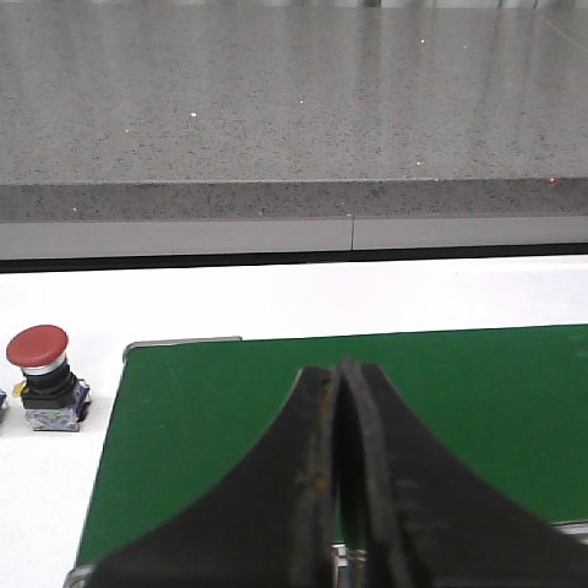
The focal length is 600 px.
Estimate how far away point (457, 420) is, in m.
0.37
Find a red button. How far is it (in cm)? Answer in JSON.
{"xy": [34, 348], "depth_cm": 40.1}
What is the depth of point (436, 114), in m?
0.68
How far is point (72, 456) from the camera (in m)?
0.42
